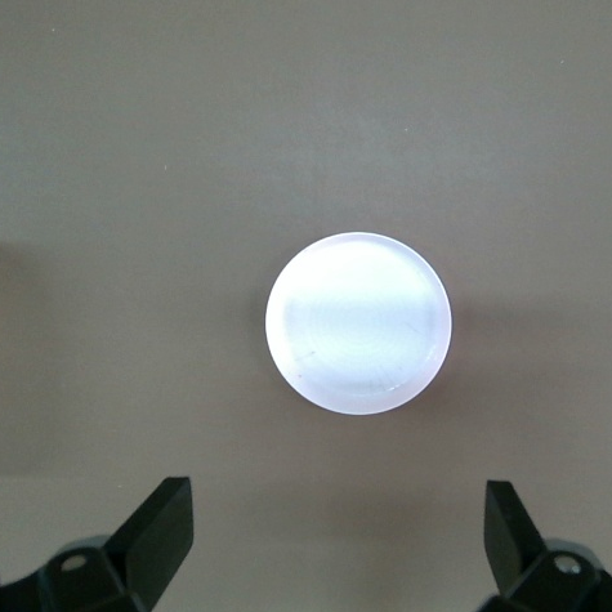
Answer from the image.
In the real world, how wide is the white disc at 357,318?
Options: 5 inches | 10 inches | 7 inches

7 inches

